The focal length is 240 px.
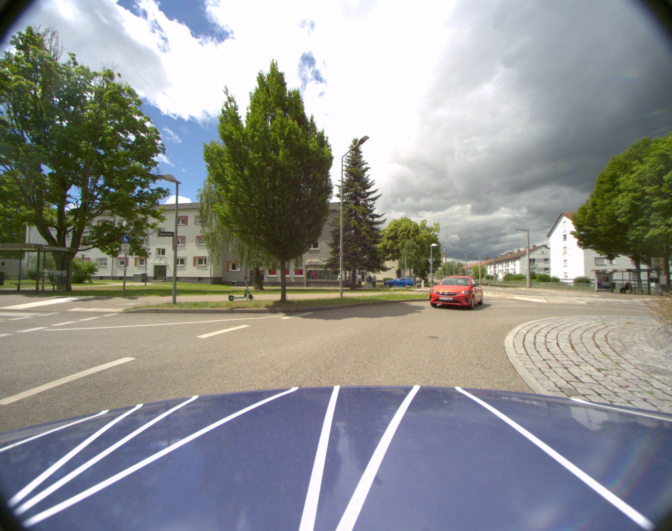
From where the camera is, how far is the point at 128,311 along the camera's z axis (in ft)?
30.2

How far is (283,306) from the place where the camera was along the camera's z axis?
10383mm

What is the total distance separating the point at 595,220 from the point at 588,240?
363cm

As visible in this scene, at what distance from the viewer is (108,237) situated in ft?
56.1

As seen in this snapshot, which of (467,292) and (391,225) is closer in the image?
(467,292)

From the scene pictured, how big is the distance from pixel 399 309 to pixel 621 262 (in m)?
58.7

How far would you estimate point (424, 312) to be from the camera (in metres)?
9.02

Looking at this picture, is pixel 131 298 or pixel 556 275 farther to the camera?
pixel 556 275

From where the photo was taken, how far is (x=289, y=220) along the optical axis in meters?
9.61

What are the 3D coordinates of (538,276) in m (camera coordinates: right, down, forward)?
(48.54, 2.11, 57.01)

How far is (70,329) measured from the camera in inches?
258

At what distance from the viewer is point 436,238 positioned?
62485mm

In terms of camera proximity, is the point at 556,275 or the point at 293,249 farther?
the point at 556,275

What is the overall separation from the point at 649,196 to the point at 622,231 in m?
5.33

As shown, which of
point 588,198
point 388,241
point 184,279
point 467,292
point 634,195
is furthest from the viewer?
point 388,241

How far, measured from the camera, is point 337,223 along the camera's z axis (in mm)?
24555

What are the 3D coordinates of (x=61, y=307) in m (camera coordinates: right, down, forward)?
(-11.16, 1.57, 9.56)

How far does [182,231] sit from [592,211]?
46.8 m

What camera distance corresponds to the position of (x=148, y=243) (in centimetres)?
3280

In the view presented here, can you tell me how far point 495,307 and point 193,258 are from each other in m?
33.6

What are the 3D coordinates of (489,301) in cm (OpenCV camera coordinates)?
(873, 193, 1351)

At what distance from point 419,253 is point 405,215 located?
10.2 m

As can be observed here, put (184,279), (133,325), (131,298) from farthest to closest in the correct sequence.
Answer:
(184,279), (131,298), (133,325)
